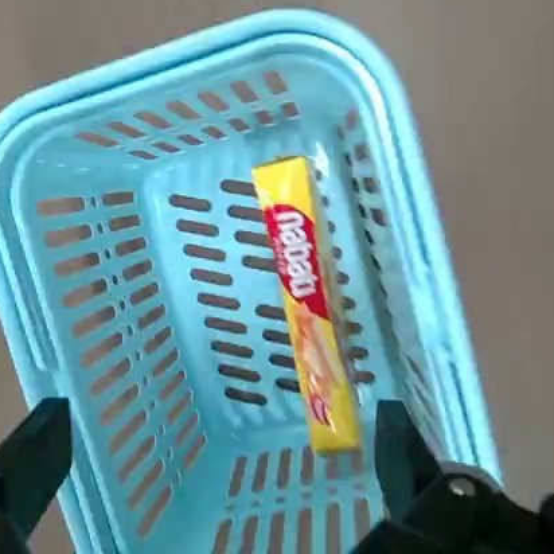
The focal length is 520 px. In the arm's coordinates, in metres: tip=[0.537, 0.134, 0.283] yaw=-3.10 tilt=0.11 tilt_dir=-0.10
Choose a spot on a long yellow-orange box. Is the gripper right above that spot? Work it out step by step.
Long yellow-orange box: pixel (309, 299)
Spot straight below the gripper: (278, 284)
Error right in the image ≈ 0.021 m
Error up in the image ≈ -0.010 m
Image right, in the arm's axes = (cos(yaw), sin(yaw)) = (cos(-3.10), sin(-3.10)) = (-0.999, -0.042)
Image up, in the arm's axes = (-sin(yaw), cos(yaw)) = (0.042, -0.999)
Move = error right * image right + error up * image up = 0.021 * (-0.999, -0.042) + (-0.010) * (0.042, -0.999) = (-0.021, 0.009) m
Goal = tip + move = (0.537, 0.134) + (-0.021, 0.009) = (0.516, 0.143) m
Length of the move = sqrt((-0.021)^2 + 0.009^2) = 0.023 m
Lined up (within 0.02 m)? 0.023 >= 0.02, so no
